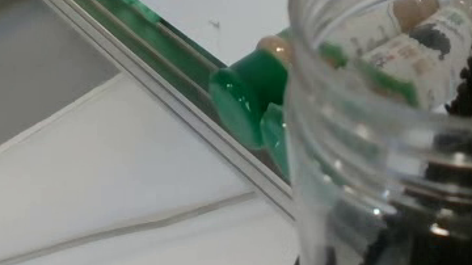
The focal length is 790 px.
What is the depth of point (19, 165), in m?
0.87
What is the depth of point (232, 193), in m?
0.78
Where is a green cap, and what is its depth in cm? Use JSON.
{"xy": [245, 87], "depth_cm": 31.2}
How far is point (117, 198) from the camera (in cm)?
81.0
